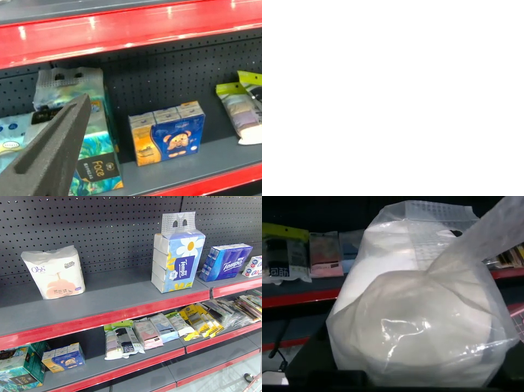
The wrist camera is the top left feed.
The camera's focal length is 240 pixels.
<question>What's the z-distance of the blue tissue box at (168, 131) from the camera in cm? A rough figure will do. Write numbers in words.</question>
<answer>Fifty-two centimetres</answer>
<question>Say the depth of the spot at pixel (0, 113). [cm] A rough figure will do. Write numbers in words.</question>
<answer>Sixty-eight centimetres</answer>
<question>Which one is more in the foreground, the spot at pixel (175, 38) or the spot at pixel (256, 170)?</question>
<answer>The spot at pixel (175, 38)</answer>
